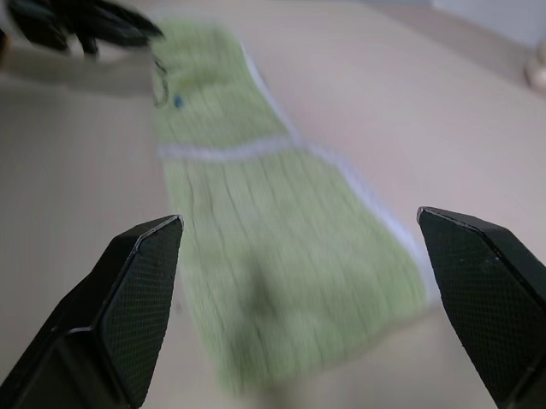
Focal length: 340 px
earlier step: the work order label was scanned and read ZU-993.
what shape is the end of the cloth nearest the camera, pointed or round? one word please pointed
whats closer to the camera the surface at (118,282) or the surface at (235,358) The surface at (118,282).
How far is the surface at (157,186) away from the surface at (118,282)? I'd say 6.6 in.
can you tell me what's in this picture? a blurry view past two black gripper fingers of a light green striped cloth with white trim lying on a pale surface, with something dark near its far end.
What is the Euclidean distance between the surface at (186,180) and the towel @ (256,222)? About 2.4 in, straight-line.
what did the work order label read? the work order label read ZU-993.
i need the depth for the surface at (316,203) I'd estimate 8.5 in.
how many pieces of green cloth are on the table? there is one piece of green cloth.
